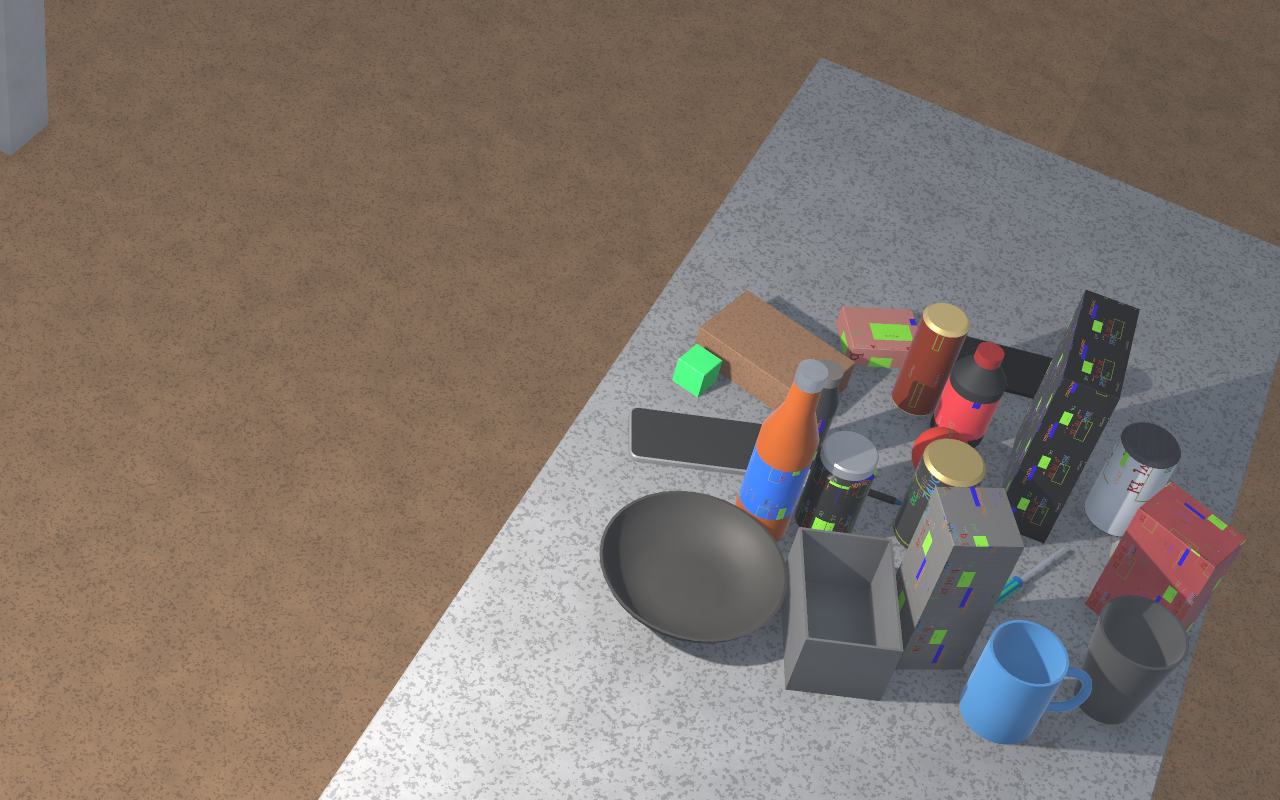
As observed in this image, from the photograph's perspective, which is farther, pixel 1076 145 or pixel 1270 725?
pixel 1076 145

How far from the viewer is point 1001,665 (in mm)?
1968

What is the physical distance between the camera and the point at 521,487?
10.315 ft

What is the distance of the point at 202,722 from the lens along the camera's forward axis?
2737 millimetres

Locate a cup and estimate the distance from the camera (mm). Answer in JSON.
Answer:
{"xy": [1139, 642], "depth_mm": 1980}

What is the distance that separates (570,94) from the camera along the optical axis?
387.2cm

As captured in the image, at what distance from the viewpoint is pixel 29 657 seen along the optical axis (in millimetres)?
2757

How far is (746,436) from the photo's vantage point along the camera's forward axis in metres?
2.148

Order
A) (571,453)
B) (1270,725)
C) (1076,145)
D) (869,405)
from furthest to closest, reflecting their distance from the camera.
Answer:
(1076,145)
(1270,725)
(869,405)
(571,453)

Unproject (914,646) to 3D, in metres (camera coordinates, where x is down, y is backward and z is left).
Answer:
(0.243, -1.948, -0.271)

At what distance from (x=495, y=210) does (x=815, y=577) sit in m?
1.714

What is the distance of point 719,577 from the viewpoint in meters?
2.009

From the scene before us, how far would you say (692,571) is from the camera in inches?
79.04

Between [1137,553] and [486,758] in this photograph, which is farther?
[1137,553]

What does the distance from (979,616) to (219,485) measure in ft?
4.849

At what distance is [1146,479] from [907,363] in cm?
28.9

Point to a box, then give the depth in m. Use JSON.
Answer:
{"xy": [764, 348], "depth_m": 2.199}

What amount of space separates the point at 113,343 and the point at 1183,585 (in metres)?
1.873

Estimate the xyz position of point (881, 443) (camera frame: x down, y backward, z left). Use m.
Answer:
(0.048, -2.192, -0.268)
